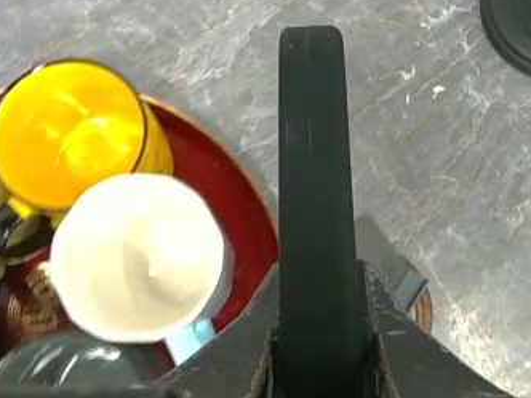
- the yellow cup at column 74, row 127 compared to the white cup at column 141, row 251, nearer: white cup
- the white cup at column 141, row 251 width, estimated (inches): 3.2
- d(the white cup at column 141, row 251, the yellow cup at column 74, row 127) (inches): 5.2
